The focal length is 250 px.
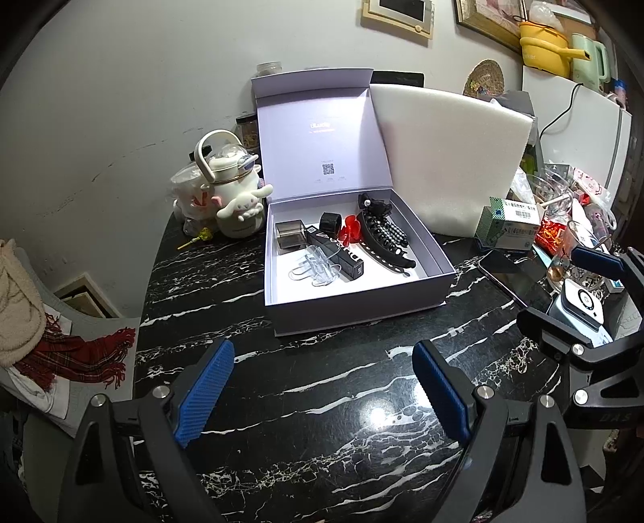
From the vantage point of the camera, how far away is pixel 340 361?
26.0cm

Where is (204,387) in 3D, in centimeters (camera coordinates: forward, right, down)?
(7.9, -4.5, 4.4)

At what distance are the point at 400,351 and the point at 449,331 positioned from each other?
0.235 ft

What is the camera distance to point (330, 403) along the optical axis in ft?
0.74

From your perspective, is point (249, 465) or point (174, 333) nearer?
point (249, 465)

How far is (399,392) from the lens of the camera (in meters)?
0.23

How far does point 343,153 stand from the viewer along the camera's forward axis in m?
0.40

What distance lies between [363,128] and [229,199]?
0.27m

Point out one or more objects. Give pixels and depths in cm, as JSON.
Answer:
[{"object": "black marble table", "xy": [322, 401], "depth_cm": 22.8}, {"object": "open lavender cardboard box", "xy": [436, 257], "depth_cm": 30.3}]

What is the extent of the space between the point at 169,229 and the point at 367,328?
0.49 meters

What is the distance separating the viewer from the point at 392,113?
0.35 m

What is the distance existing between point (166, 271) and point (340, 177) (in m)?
0.36

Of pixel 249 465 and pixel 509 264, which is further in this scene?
pixel 509 264

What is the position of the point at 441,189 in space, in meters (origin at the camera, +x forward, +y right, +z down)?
(0.363, 0.202, -0.138)

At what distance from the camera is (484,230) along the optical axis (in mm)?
348

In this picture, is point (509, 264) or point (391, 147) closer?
point (509, 264)

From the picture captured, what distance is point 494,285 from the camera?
311 mm

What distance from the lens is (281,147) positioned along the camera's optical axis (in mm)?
394
